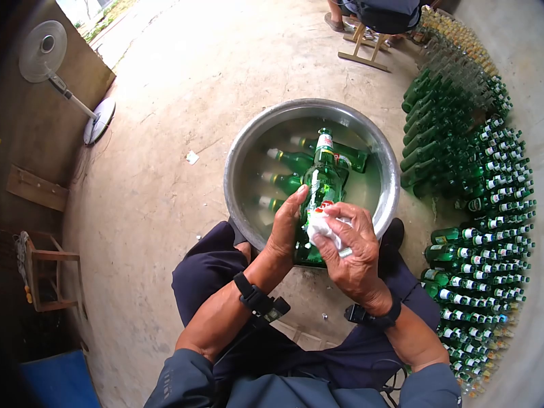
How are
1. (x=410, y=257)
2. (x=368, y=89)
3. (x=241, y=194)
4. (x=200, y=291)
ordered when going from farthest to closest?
(x=368, y=89) → (x=410, y=257) → (x=241, y=194) → (x=200, y=291)

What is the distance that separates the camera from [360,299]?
252 mm

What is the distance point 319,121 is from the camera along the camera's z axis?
0.617m

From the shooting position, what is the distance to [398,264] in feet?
1.690

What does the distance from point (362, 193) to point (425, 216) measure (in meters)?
0.448

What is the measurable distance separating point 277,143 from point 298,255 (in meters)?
0.404

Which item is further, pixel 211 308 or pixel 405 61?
pixel 405 61

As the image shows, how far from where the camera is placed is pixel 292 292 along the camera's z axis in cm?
75.3

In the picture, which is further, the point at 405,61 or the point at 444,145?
the point at 405,61

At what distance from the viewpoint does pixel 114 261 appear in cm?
85.9

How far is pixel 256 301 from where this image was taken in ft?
1.009

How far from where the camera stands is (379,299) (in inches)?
9.80

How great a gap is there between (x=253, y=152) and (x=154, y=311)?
857 millimetres

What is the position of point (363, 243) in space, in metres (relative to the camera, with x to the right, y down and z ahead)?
(0.115, 0.051, 0.244)

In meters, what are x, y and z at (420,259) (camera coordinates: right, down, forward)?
(0.628, 0.242, 0.704)

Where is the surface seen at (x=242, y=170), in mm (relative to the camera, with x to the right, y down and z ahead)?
(-83, -94, 575)

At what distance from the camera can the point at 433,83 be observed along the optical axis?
649 millimetres

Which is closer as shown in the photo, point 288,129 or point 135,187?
point 288,129

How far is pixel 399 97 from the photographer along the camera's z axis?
87.0 centimetres

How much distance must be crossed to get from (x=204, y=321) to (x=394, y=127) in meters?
1.043

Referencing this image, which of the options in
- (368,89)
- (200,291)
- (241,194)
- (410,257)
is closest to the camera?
(200,291)

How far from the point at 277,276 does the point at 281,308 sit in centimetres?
5.9

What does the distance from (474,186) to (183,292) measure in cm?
114.2
